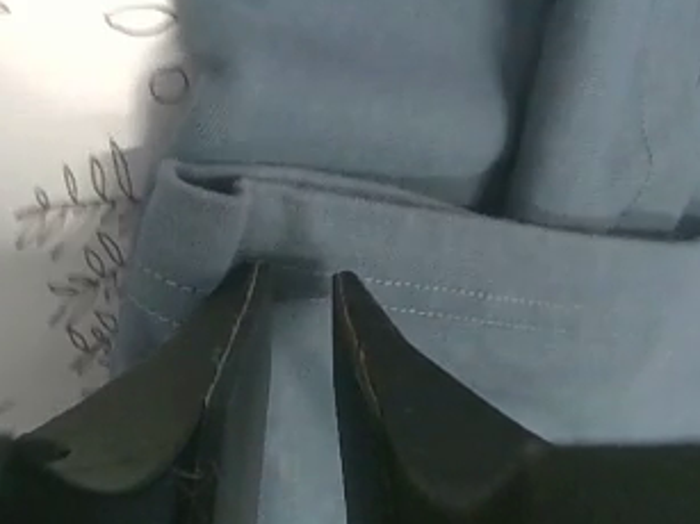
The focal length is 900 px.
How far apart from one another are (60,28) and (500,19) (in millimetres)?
88

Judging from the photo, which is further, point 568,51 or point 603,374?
point 603,374

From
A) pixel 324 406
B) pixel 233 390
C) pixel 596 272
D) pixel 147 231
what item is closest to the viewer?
pixel 233 390

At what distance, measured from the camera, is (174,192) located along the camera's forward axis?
13.1cm

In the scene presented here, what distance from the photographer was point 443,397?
3.62 inches

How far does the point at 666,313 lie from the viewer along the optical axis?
0.772ft

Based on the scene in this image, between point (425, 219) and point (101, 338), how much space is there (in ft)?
0.200

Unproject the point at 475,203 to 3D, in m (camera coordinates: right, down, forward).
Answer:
(0.025, -0.012, 0.182)

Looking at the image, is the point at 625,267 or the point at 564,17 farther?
the point at 625,267

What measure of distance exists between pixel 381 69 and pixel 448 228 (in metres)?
0.034

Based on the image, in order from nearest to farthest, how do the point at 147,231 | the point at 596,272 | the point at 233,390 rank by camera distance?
1. the point at 233,390
2. the point at 147,231
3. the point at 596,272

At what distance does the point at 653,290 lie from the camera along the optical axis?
22.6cm

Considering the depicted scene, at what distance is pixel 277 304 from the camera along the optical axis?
0.503ft

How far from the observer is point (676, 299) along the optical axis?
0.238m

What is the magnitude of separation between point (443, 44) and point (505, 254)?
4.5cm

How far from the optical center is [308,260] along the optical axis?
0.151 m

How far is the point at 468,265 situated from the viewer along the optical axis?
0.176m

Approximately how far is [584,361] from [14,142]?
14.5 centimetres

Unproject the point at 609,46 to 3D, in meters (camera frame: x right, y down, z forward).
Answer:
(0.051, -0.043, 0.176)

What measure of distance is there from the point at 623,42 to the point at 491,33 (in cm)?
2.9

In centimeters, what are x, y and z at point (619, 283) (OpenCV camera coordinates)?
(6.2, 0.5, 21.3)

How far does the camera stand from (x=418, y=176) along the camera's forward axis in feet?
0.548

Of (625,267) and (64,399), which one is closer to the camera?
(64,399)
